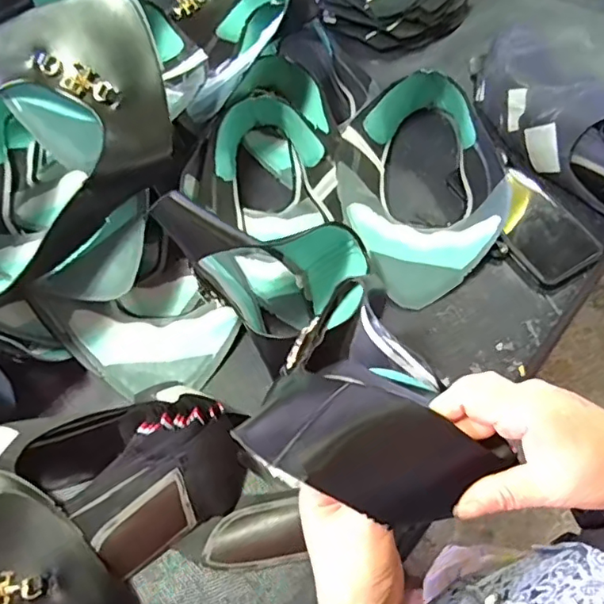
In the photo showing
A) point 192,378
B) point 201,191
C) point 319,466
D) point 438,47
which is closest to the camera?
point 319,466

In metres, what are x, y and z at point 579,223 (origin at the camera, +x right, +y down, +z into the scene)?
(0.282, -0.080, 0.544)

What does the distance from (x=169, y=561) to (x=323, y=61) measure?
577 millimetres

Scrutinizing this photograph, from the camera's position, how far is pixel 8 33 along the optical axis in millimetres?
451

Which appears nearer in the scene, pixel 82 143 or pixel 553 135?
pixel 82 143

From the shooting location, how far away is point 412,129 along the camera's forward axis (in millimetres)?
633

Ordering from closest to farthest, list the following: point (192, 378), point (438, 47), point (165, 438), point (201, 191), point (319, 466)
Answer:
point (319, 466) → point (165, 438) → point (192, 378) → point (201, 191) → point (438, 47)

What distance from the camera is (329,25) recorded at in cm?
72.1

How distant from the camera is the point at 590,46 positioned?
0.675 m

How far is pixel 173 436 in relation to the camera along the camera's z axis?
418mm

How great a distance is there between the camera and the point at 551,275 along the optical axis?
523 mm

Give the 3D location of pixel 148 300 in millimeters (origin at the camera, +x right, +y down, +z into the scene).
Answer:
(-144, -1, 540)

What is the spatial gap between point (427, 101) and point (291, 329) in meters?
0.317

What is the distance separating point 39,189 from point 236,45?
0.278 m

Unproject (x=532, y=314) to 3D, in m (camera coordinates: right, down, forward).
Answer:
(0.220, 0.012, 0.511)

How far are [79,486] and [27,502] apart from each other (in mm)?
50

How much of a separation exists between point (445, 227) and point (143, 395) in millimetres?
325

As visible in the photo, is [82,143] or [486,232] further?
[486,232]

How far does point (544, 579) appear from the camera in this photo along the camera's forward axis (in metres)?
0.257

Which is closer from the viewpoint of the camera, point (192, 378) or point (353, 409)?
point (353, 409)

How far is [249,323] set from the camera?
1.560ft

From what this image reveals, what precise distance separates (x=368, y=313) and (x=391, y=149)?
32.6cm

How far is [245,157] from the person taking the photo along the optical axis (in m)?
0.623
